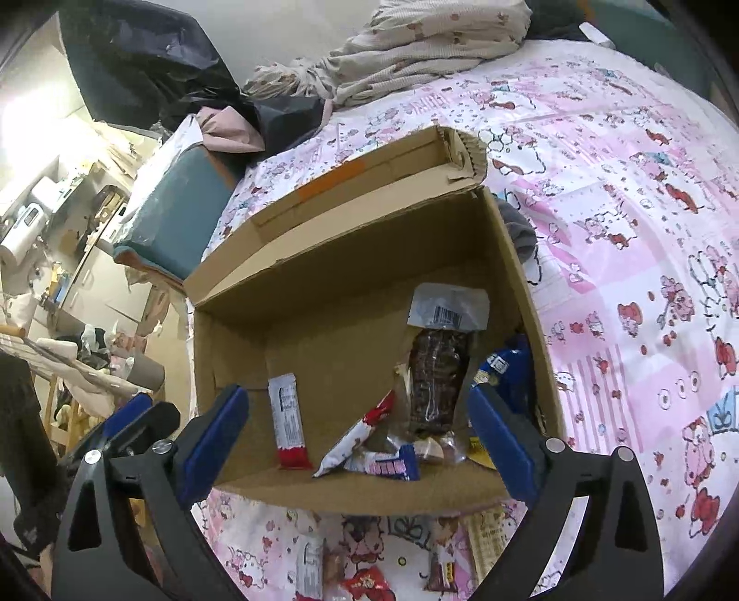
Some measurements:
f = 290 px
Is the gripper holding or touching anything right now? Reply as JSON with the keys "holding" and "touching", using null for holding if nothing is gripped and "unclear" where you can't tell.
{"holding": null, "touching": "unclear"}

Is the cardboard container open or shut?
Open at the top

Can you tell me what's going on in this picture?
A gripper with blue-padded fingers is positioned over a cardboard box with several wrapped snacks inside, sitting on a bed with a pink and white cartoon-print cover in a cluttered room.

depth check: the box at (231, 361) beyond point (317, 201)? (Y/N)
N

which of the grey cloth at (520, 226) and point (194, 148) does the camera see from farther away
Point (194, 148)

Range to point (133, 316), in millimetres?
2002 mm

